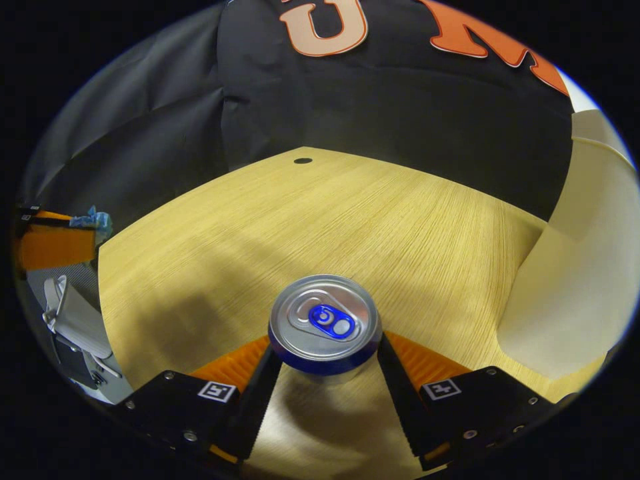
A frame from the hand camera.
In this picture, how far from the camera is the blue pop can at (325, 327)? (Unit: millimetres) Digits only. 101
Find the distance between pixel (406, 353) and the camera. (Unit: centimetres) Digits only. 10.5
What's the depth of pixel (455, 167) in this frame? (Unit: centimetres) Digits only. 41.2
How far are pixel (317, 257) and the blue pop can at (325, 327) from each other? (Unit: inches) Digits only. 6.6
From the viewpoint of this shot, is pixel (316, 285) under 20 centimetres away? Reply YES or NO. YES
